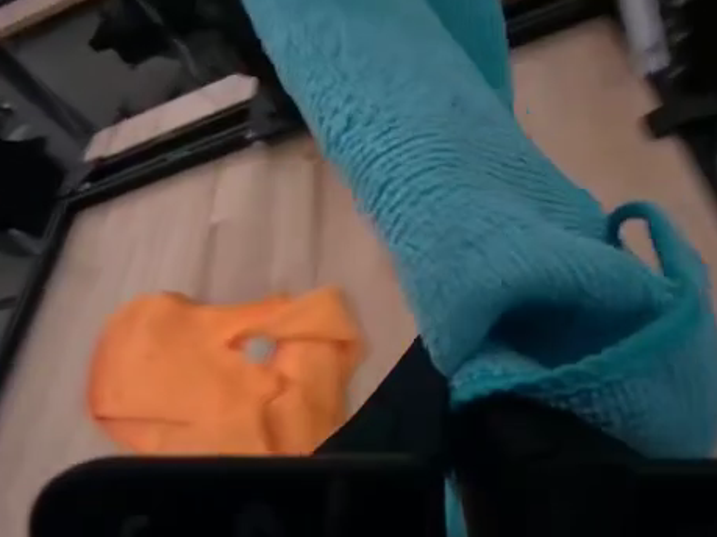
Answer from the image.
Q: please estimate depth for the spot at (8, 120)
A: ~92.0 in
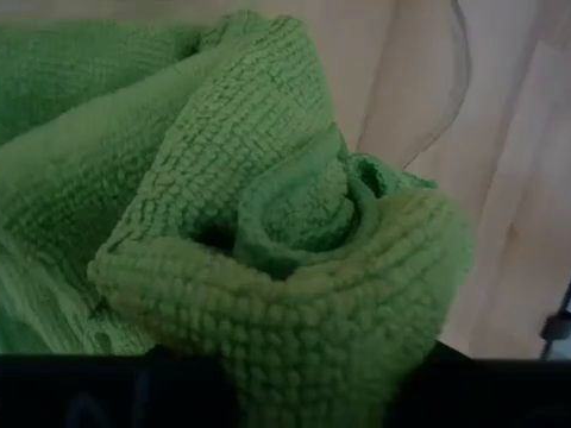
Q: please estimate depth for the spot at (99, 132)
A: ~3.8 in
